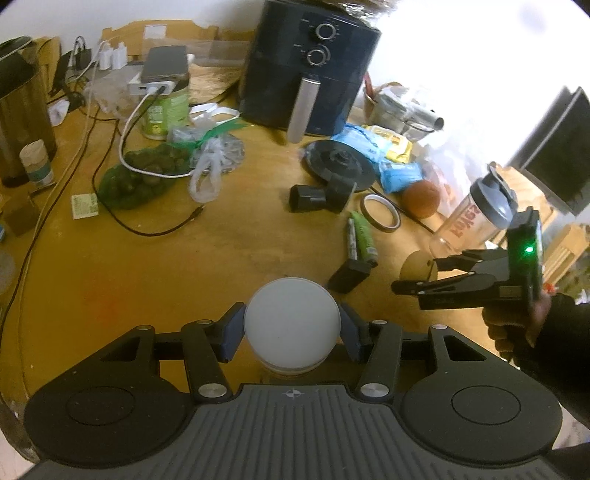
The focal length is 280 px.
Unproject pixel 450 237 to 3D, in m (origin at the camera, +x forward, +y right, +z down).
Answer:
(0.312, 0.195, -0.013)

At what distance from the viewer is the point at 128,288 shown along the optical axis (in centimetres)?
22.7

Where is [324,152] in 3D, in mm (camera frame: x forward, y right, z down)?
(396, 40, -144)

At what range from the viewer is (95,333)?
197mm

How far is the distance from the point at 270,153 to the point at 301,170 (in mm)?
54

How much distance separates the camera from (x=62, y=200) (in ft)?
0.799

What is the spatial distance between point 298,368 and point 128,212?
261mm

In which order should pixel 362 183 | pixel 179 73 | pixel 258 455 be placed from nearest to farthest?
pixel 258 455 < pixel 179 73 < pixel 362 183

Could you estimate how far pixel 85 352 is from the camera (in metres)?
0.186

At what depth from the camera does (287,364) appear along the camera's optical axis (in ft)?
0.390

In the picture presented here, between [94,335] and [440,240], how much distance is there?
1.342 ft

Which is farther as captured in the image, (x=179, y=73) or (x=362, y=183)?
(x=362, y=183)

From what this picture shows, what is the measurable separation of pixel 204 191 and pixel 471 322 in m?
0.392

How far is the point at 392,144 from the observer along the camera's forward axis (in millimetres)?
415

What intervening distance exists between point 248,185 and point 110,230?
6.95 inches

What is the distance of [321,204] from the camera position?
0.331 metres

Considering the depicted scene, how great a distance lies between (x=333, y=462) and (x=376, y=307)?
0.876 ft

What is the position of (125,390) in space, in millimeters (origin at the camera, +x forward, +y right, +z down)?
(52, -43, 35)

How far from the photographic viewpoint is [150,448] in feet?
0.123

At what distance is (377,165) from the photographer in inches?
16.00

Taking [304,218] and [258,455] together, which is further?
[304,218]

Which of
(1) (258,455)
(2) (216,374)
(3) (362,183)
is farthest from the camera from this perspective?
(3) (362,183)

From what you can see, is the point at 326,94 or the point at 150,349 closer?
the point at 150,349
